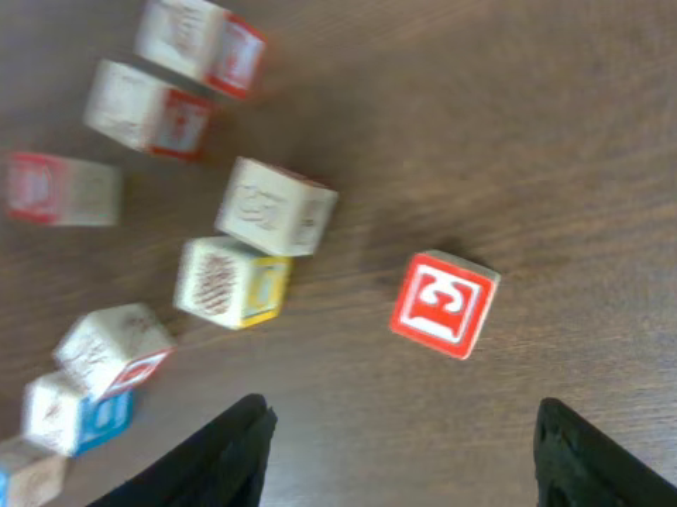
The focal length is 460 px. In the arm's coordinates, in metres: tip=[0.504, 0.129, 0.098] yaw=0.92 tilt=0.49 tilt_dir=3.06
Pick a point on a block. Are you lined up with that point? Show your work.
Block: pixel (449, 289)
Spot straight below the gripper: (453, 347)
Gap right in the picture ≈ -0.002 m
Gap up in the picture ≈ 0.021 m
Picture right, in the arm's axes = (cos(yaw), sin(yaw)) = (cos(0.92), sin(0.92)) = (0.606, 0.796)
Picture up, in the arm's axes = (-sin(yaw), cos(yaw)) = (-0.796, 0.606)
Move = gap right × picture right + gap up × picture up = -0.002 × (0.606, 0.796) + 0.021 × (-0.796, 0.606) = (-0.018, 0.011) m
New position = tip + move = (0.504, 0.129) + (-0.018, 0.011) = (0.486, 0.140) m
Length of the move = √((-0.018)² + 0.011²) = 0.021 m
Lined up (within 0.02 m)? 0.021 ≥ 0.02, so no
